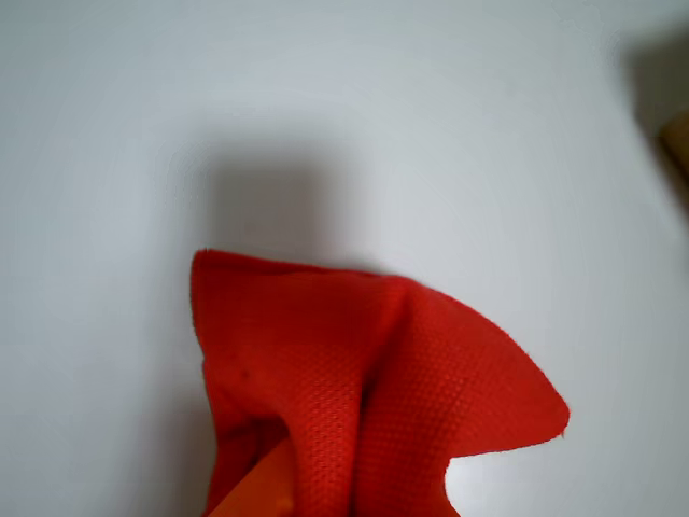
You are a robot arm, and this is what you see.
Q: From the camera, how far is the surface at (x=492, y=251)? Say it as you would aloud.
A: Seventeen centimetres.
Q: From the camera, how far is the surface at (x=102, y=418)? Say it as you would aloud.
A: Fifteen centimetres.
Q: From the camera, how far is the surface at (x=225, y=72)? Say it as you would aloud.
A: Seventeen centimetres.
